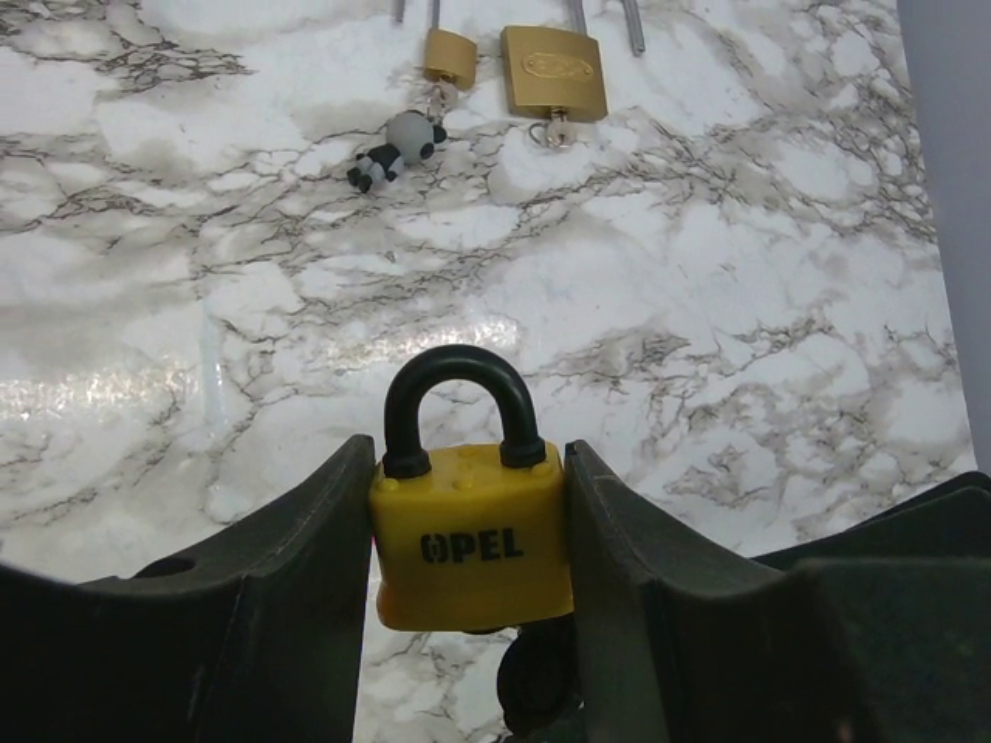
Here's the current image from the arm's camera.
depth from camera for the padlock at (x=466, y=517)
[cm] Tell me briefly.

Seen from the camera, the padlock at (x=466, y=517) lies at a depth of 12.6 centimeters.

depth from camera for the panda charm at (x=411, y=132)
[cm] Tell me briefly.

Seen from the camera, the panda charm at (x=411, y=132) lies at a depth of 32.3 centimeters.

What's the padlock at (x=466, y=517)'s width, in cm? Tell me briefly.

For the padlock at (x=466, y=517), the width is 4.0 centimeters.

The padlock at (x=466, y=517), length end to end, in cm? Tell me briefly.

Along its longest axis, the padlock at (x=466, y=517) measures 6.3 centimeters.

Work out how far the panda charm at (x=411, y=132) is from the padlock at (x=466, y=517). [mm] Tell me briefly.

The straight-line distance between the panda charm at (x=411, y=132) and the padlock at (x=466, y=517) is 257 millimeters.

